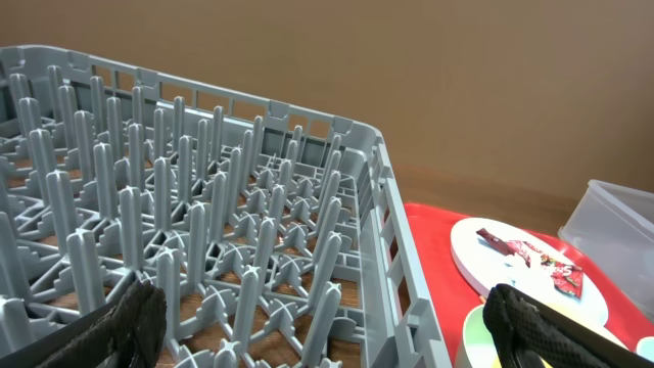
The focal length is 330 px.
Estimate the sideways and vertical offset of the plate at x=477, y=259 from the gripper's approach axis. Move the gripper 19.0 cm right and 19.9 cm down.
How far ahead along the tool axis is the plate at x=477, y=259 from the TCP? 26.6 cm or so.
